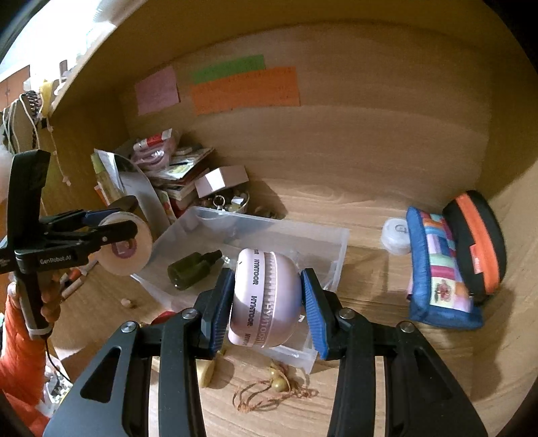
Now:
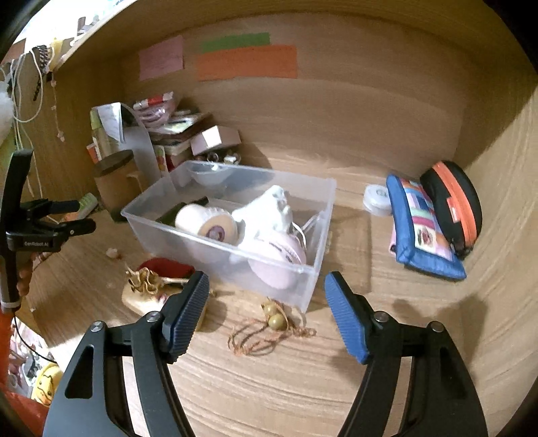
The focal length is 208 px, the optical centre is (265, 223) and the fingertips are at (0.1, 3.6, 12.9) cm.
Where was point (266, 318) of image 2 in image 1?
[270, 379]
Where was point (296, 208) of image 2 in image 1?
[307, 253]
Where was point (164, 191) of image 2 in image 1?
[175, 234]
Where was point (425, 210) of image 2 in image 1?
[446, 255]
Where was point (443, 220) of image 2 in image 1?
[464, 266]
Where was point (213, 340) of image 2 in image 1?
[220, 396]
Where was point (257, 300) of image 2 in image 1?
[263, 360]
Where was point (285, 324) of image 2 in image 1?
[287, 387]
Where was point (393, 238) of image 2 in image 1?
[410, 287]
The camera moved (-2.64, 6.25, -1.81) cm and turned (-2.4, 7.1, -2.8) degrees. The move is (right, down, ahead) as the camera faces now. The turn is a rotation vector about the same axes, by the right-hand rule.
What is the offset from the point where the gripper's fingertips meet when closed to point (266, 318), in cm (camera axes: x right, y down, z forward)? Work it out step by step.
Match in image 1: (270, 379)
Lens distortion: too large to triangulate
Depth by eye ≈ 20.3 cm
Right of the camera ≈ 0.1 cm
Down from the camera ≈ 10.0 cm
From the fingertips = (right, down, depth) − fingertips = (0.1, 10.0, 20.3) − (0.1, 3.6, 12.9) = (0.0, 6.4, 7.4) cm
Would closing now pinch that exact spot? no
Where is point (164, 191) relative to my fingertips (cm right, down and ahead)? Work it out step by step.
Match in image 1: (175, 234)
Lens distortion: too large to triangulate
Depth by eye ≈ 30.9 cm
Right of the camera ≈ -16.5 cm
Down from the camera ≈ -5.2 cm
From the fingertips = (right, down, depth) − fingertips = (-16.5, -5.2, 30.9) − (0.1, 3.6, 12.9) = (-16.6, -8.8, 18.0) cm
Would closing now pinch that exact spot? no
